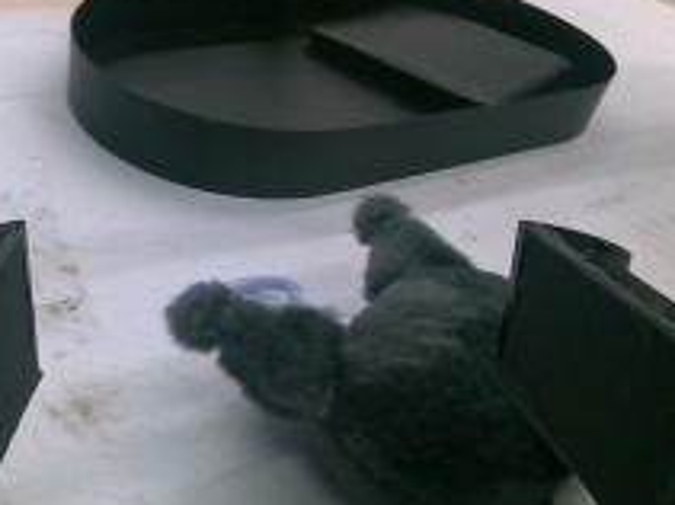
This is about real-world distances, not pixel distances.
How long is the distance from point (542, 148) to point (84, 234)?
9.12 inches

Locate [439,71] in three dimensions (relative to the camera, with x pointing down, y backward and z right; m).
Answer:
(-0.093, -0.374, 0.050)

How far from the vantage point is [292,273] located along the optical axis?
237 mm

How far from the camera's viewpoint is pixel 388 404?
0.147m

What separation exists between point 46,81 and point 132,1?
6.4 cm

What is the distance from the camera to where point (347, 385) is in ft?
0.504

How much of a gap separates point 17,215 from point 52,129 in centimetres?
6.1

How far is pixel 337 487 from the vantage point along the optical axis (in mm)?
176

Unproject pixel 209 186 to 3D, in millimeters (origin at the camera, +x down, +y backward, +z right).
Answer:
(-25, -260, -49)

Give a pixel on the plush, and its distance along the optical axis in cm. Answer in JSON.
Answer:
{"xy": [427, 404], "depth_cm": 14.4}

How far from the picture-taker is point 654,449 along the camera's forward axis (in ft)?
0.270

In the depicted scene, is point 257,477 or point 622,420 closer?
point 622,420

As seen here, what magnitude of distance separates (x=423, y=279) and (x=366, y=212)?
0.046m

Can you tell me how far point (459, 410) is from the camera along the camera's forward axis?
0.467 feet

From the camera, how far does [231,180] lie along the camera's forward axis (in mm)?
258

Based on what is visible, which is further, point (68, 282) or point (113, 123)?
point (113, 123)

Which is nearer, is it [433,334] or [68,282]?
[433,334]

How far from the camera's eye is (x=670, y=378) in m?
0.080
